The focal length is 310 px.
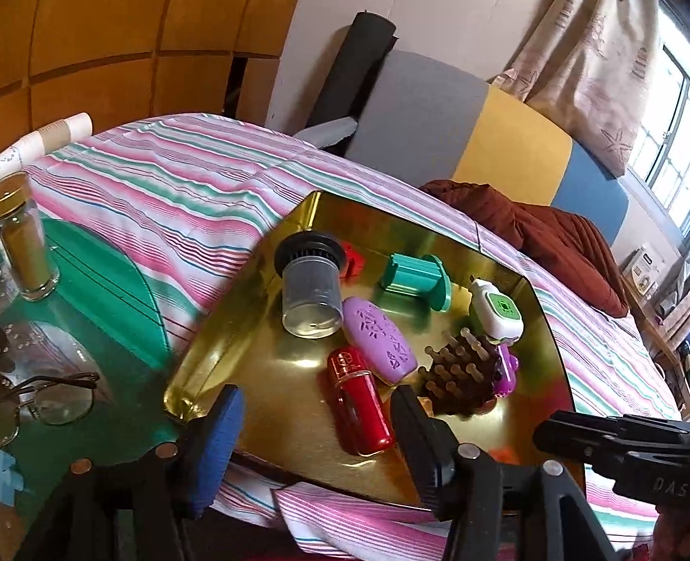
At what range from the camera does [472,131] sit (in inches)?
35.93

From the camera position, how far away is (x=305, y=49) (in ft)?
3.63

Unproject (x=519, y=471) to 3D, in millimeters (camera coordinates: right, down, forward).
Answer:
(52, 52, 64)

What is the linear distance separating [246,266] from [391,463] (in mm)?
159

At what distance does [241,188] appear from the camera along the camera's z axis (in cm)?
36.4

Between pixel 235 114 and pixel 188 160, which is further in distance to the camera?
pixel 235 114

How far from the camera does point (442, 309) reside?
10.86 inches

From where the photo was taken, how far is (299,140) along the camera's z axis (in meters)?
0.63

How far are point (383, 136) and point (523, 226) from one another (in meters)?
0.64

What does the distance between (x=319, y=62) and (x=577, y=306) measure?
134.1 cm

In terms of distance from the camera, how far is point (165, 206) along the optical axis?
0.30 meters

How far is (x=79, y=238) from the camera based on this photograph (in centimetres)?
22.0

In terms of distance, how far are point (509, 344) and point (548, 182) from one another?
96.0 centimetres

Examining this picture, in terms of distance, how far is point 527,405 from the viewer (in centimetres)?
24.1

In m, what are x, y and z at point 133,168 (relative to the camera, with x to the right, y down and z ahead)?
(-0.299, -0.172, 0.346)

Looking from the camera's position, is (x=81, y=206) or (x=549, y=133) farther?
(x=549, y=133)

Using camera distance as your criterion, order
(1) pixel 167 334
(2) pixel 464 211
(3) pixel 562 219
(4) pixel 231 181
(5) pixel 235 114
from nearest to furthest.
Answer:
(1) pixel 167 334
(4) pixel 231 181
(2) pixel 464 211
(3) pixel 562 219
(5) pixel 235 114

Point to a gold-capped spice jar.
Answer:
[24,244]
